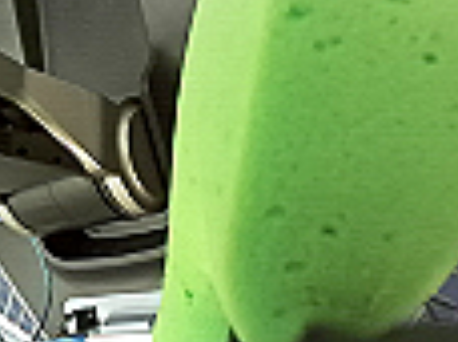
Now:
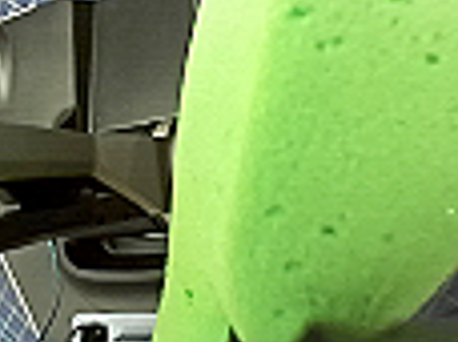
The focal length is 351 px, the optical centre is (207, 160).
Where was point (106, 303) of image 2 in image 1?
[93, 288]
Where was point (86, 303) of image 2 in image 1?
[75, 290]
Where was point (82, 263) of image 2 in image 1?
[63, 253]
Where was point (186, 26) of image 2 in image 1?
out of view
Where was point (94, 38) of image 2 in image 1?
[41, 16]
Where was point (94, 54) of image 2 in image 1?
[44, 34]
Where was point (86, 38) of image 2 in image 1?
[31, 17]
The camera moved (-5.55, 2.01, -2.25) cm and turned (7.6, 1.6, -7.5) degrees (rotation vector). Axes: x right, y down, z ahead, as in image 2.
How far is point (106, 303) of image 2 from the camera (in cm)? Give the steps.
Same point in image 1: (93, 288)
Lens distortion: small
Corrected for the turn = (93, 288) rotated by (-7.6, -1.6, 7.5) degrees = (55, 327)
Shift in x = 55 − 106 = -51 px
Pixels from centre = 55 − 207 = -152 px
Depth = (focal length × move right − pixels from centre × move ahead) / shift = (351 × (-5.55) − (-152) × (-2.25)) / (-51) = (-1948.05 − 342) / (-51) = -2290.05 / (-51) = 44.9 cm
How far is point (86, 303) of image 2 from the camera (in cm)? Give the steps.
Same point in image 1: (75, 290)
Lens distortion: small
Corrected for the turn = (75, 290) rotated by (-7.6, -1.6, 7.5) degrees = (35, 327)
Shift in x = 35 − 86 = -51 px
Pixels from centre = 35 − 207 = -172 px
Depth = (focal length × move right − pixels from centre × move ahead) / shift = (351 × (-5.55) − (-172) × (-2.25)) / (-51) = (-1948.05 − 387) / (-51) = -2335.05 / (-51) = 45.8 cm
